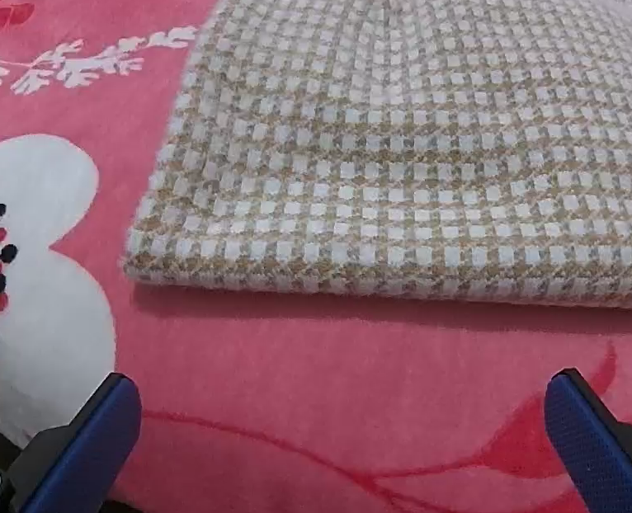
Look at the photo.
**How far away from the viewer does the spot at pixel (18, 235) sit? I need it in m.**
0.234 metres.

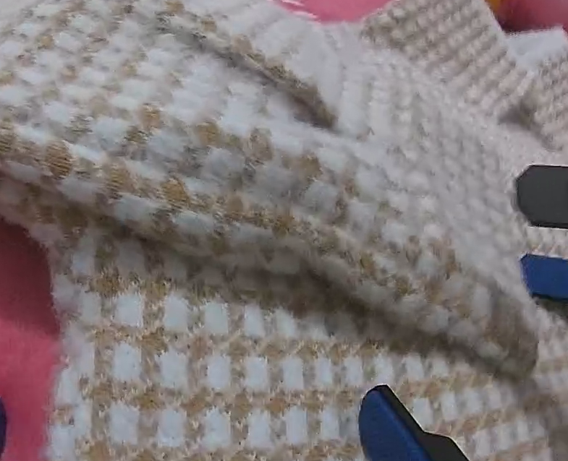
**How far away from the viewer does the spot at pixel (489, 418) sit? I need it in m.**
0.125 metres.

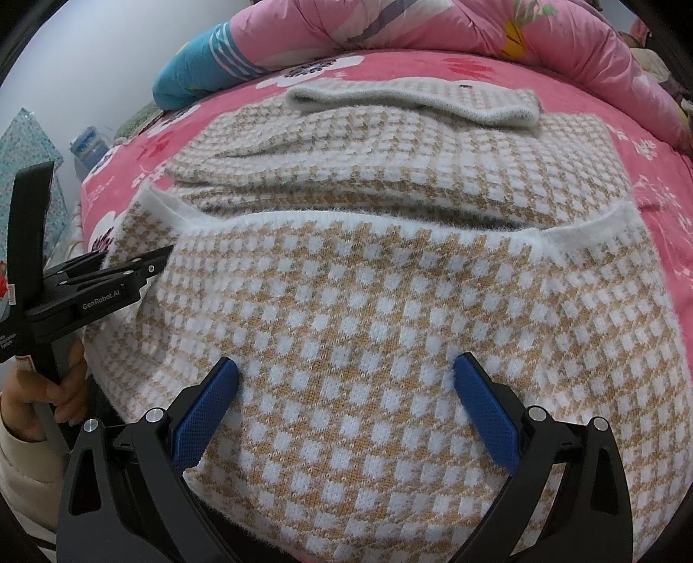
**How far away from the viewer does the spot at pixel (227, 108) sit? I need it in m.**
0.414 metres.

